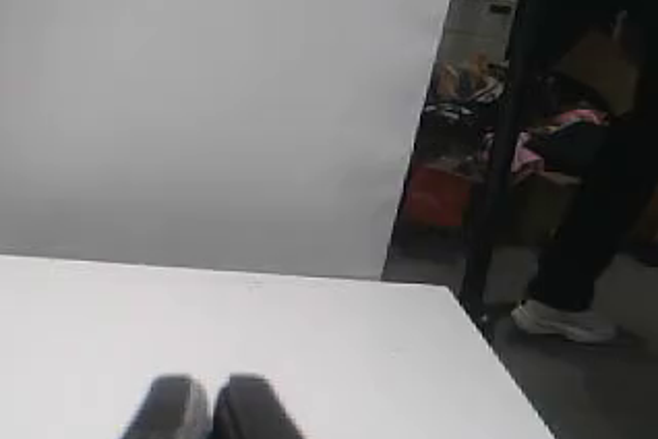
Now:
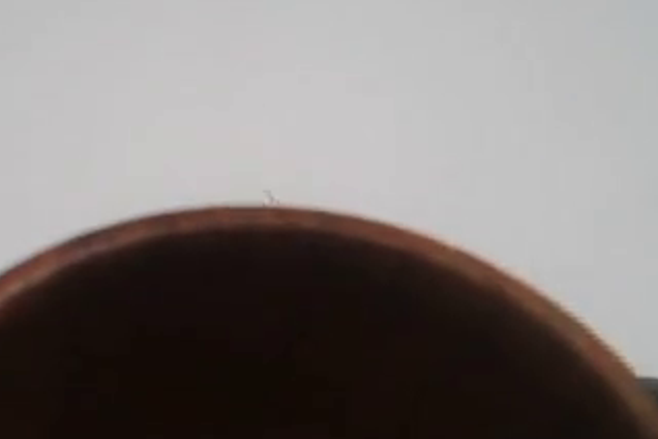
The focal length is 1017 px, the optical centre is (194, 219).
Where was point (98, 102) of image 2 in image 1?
out of view
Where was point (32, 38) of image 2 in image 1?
out of view
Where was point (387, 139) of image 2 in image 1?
out of view
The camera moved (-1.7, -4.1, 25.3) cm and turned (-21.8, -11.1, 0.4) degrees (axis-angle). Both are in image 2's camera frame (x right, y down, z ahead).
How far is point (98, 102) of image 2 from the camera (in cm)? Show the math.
Match in image 1: out of view, so can't triangulate
Depth ≈ 23.5 cm
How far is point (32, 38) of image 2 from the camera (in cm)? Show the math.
Match in image 1: out of view, so can't triangulate
Depth ≈ 25.4 cm
